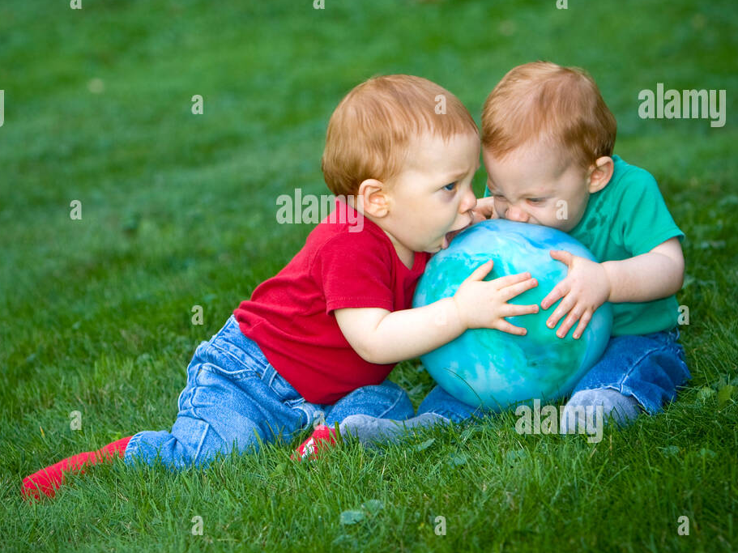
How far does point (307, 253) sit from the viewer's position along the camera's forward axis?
402cm

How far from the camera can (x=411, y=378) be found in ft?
15.4

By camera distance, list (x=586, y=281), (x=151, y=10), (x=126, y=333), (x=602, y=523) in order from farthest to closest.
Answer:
1. (x=151, y=10)
2. (x=126, y=333)
3. (x=586, y=281)
4. (x=602, y=523)

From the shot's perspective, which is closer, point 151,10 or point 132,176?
point 132,176

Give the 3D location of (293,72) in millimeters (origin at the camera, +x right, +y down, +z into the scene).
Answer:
(-1244, -3371, 14684)

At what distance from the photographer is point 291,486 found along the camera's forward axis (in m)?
3.55

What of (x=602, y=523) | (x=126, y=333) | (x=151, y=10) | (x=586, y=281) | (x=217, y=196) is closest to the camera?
(x=602, y=523)

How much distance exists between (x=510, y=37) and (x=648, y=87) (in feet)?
12.0

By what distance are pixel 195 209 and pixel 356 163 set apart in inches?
184

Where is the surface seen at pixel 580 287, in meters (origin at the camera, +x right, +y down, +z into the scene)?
(0.85, 0.04, 3.69)

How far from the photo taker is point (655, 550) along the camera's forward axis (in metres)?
2.95

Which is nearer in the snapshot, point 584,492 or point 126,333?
point 584,492

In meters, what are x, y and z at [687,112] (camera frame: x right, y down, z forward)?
(4.03, -2.09, 11.56)

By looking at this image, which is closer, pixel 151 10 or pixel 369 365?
pixel 369 365

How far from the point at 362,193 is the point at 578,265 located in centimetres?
94

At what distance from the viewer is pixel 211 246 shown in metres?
6.89

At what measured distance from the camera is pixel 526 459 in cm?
345

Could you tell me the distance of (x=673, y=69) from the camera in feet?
43.6

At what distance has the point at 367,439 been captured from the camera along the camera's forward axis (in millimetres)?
3861

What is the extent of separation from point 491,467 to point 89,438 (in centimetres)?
199

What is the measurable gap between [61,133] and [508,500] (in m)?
10.7

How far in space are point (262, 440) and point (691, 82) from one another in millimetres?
10312

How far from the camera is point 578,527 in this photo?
3.10m
